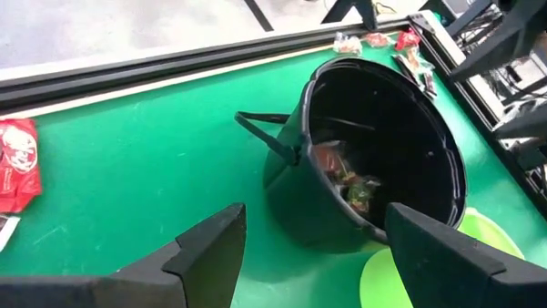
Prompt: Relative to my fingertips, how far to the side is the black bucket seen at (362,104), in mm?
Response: 67 mm to the right

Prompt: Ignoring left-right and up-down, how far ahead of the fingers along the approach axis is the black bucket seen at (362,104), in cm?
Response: around 23.7 cm

